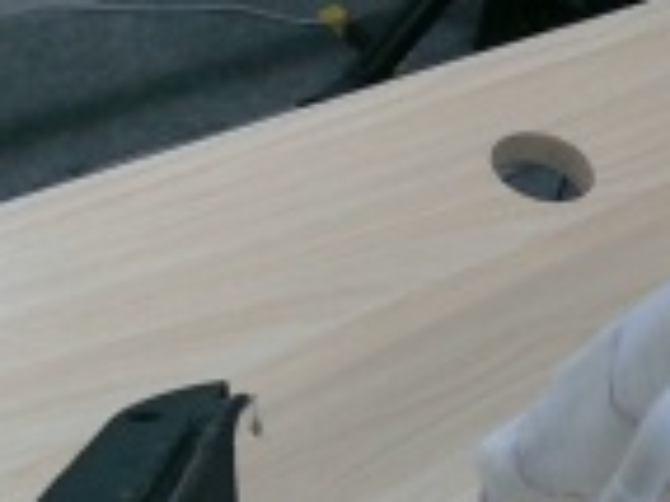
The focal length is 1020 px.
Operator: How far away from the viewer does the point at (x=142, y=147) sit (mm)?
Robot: ~1421 millimeters
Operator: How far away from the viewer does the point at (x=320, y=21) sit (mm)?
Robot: ~1661 millimeters
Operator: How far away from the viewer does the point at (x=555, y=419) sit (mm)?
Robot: ~198 millimeters
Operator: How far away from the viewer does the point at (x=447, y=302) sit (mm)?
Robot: ~405 millimeters
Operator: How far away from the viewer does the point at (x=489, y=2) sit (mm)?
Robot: ~1559 millimeters
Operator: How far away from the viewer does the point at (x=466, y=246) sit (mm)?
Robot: ~430 millimeters
